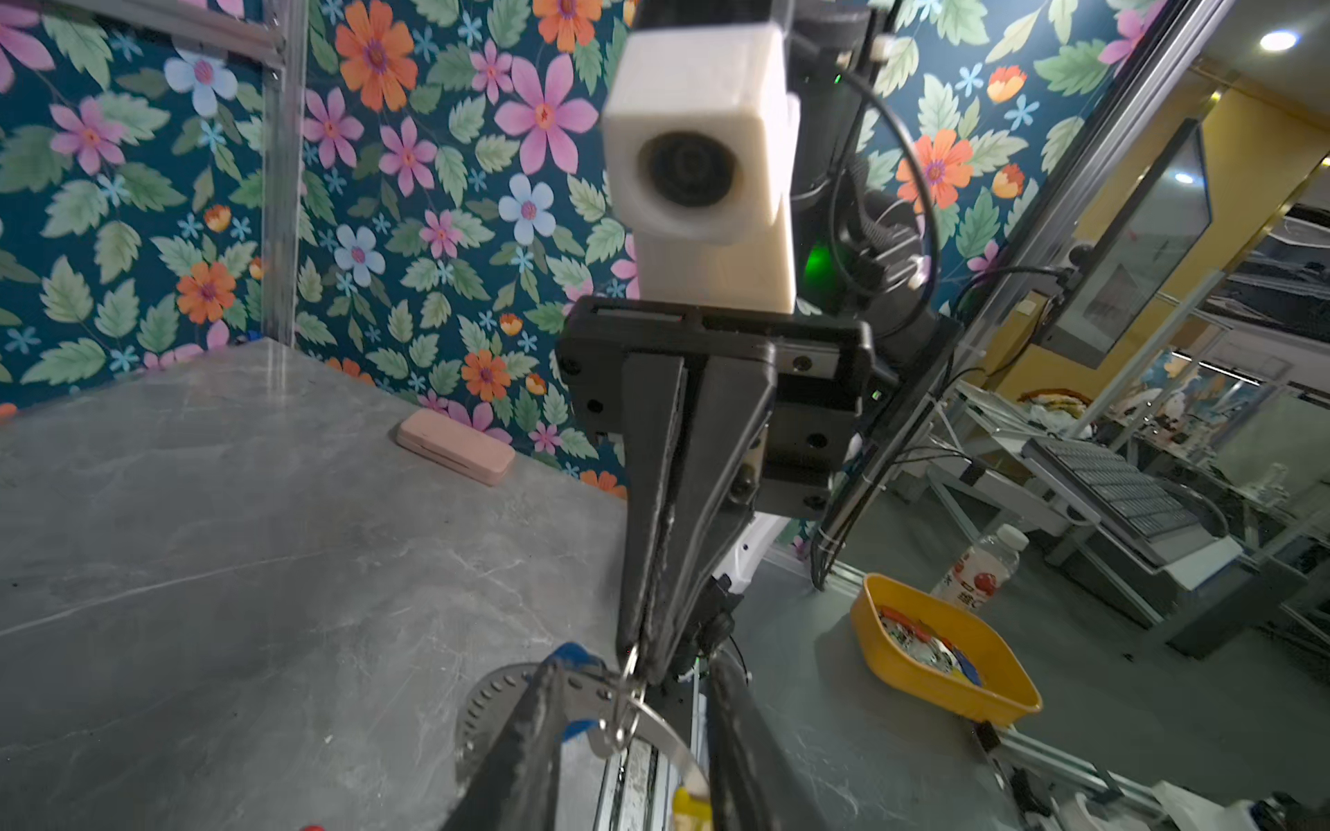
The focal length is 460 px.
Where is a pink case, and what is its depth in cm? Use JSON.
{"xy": [454, 445], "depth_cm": 68.5}
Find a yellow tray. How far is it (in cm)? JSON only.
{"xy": [995, 702], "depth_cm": 61.8}
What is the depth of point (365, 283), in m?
0.777
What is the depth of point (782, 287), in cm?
15.0
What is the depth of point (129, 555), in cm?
43.1
